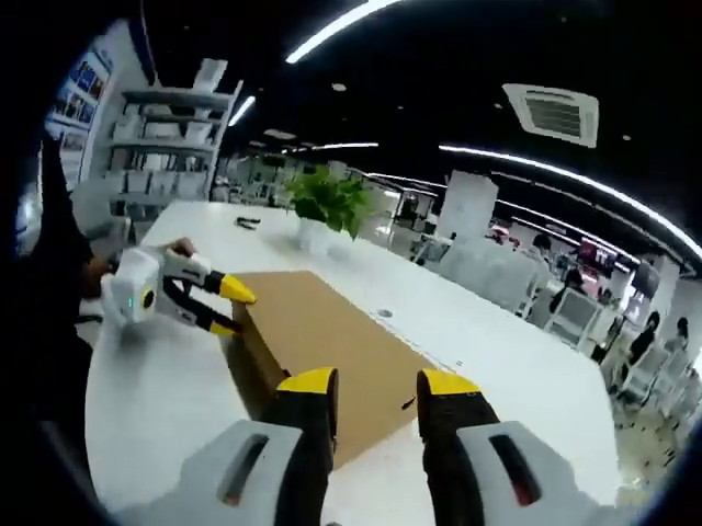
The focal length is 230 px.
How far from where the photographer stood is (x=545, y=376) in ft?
1.344

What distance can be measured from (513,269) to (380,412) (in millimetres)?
1002

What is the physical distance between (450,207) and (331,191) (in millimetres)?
5090

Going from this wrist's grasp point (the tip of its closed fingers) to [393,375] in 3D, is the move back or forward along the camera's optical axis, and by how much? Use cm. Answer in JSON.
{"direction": "forward", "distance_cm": 9.6}

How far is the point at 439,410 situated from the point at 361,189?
0.824 meters

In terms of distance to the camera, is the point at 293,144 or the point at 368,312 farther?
the point at 293,144

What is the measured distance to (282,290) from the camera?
1.057ft

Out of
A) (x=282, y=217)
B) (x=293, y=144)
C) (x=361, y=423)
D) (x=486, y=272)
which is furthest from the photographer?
(x=293, y=144)

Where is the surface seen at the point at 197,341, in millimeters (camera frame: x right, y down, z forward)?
(-259, 113, 268)

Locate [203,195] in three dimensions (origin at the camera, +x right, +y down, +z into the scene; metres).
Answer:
(-1.595, -0.696, 1.740)

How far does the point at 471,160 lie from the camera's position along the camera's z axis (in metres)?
4.494

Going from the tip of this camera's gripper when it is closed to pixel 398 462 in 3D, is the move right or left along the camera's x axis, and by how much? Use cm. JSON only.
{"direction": "right", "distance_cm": 2.3}

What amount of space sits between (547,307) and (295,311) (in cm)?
271.1

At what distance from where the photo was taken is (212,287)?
24.0 centimetres

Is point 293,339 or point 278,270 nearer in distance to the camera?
point 293,339

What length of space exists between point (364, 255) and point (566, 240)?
230.65 inches

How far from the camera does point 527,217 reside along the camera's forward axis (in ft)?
15.277

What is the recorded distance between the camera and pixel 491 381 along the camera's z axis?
1.221ft

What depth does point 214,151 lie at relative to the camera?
160.6cm

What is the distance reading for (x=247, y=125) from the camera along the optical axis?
4.002 meters

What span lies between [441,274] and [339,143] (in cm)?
507.4

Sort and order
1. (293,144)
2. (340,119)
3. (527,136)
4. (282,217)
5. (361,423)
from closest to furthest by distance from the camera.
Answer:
1. (361,423)
2. (282,217)
3. (527,136)
4. (340,119)
5. (293,144)

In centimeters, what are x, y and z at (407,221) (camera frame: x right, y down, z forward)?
(102.8, -119.4, 593.3)

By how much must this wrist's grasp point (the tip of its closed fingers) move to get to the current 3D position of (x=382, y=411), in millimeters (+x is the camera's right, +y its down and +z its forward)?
(1, 71, 47)

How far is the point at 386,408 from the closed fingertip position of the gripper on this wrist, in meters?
0.088

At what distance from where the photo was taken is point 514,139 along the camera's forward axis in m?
2.577
